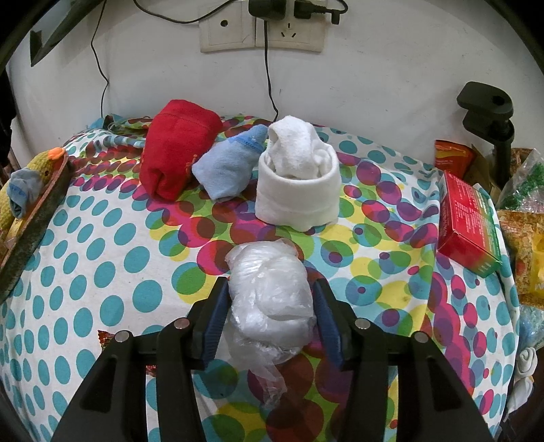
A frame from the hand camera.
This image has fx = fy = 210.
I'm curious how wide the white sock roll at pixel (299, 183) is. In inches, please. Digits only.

2.1

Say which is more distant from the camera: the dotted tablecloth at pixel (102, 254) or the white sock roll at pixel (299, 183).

dotted tablecloth

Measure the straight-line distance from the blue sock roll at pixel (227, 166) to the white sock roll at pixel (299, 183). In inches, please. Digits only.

2.3

